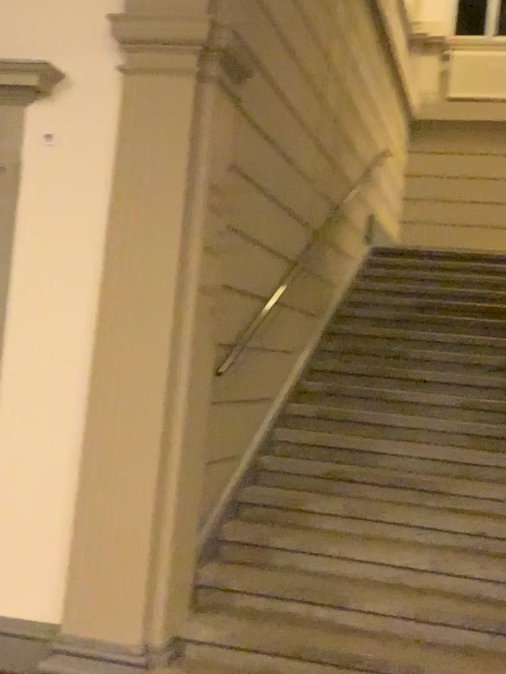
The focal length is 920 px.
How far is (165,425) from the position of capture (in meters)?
4.05

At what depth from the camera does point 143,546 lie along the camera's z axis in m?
4.05

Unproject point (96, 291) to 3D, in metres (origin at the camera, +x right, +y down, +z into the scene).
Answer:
(-0.72, -0.21, 4.25)

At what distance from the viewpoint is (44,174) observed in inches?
171

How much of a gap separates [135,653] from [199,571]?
2.37 ft

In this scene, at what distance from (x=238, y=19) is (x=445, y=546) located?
2.78 metres

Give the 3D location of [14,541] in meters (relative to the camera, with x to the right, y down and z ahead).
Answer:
(-1.10, 0.95, 4.31)

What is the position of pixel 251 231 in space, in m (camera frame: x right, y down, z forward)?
(-0.01, -0.54, 4.64)

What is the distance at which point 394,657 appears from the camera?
4004mm

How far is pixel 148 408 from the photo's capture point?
13.3ft

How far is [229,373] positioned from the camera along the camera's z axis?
186 inches

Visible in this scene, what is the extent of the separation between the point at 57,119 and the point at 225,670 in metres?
2.61

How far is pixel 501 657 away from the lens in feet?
13.1

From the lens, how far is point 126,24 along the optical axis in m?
4.13

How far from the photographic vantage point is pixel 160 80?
4112mm
